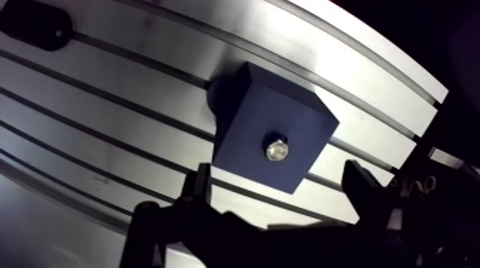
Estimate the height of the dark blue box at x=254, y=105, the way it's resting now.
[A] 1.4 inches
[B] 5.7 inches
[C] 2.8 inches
C
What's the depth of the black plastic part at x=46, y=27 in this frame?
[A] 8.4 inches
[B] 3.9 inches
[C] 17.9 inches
A
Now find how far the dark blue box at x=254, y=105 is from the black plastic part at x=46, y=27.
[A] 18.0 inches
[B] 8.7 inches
B
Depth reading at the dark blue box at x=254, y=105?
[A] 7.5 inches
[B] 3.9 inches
A
